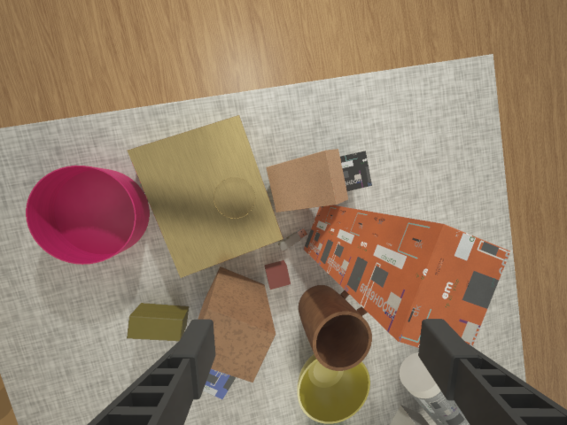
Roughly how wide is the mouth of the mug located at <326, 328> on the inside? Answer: Around 0.07 m
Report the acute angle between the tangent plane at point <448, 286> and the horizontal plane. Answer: Around 0°
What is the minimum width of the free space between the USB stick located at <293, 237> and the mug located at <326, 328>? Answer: Around 0.07 m
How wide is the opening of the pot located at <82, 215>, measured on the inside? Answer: Around 0.12 m
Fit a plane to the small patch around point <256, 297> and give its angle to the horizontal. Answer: Around 90°
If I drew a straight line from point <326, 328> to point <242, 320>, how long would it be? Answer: Around 0.20 m
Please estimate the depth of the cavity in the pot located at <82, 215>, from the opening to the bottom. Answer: Around 0.04 m
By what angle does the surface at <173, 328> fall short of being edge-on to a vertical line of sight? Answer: Around 90°
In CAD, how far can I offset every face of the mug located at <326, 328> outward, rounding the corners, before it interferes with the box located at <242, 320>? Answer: Around 0.06 m
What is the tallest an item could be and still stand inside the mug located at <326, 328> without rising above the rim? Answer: Around 0.09 m
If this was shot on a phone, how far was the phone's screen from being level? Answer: Around 10°
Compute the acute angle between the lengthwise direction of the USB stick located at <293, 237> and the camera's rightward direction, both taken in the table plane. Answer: Around 33°
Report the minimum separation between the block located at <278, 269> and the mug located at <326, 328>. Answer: Around 0.03 m
